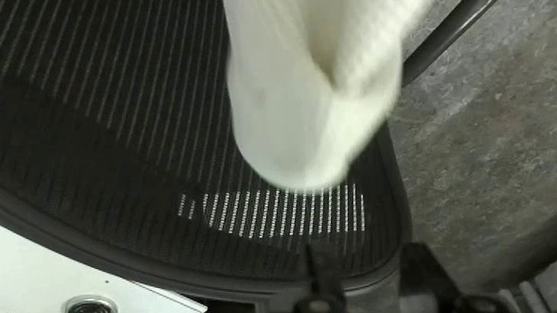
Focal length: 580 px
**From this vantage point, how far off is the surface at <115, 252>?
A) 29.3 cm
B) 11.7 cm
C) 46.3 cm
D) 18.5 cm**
C

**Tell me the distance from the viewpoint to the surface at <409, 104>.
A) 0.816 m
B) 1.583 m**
B

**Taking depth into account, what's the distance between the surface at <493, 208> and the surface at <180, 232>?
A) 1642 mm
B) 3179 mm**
A

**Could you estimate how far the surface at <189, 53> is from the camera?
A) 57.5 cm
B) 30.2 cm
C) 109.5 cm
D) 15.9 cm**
A

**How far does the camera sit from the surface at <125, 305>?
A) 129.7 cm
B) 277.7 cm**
A

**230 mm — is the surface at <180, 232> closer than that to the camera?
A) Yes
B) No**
B

